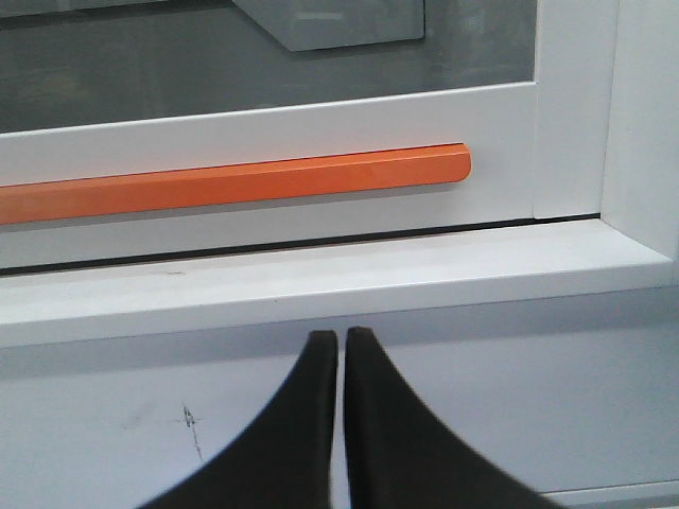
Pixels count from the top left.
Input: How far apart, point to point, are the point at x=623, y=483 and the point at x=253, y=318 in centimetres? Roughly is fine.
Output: 34 centimetres
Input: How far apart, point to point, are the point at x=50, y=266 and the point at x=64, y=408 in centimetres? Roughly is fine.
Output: 11 centimetres
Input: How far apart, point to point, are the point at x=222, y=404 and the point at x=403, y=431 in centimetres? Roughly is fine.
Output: 36 centimetres
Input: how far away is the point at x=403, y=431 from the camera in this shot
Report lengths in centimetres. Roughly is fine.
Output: 8 centimetres
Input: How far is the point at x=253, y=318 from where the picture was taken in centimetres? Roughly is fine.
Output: 37 centimetres
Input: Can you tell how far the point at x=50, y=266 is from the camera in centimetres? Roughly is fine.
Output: 41 centimetres
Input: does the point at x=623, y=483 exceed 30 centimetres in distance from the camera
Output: yes
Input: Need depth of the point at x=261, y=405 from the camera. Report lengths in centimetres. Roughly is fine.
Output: 41 centimetres
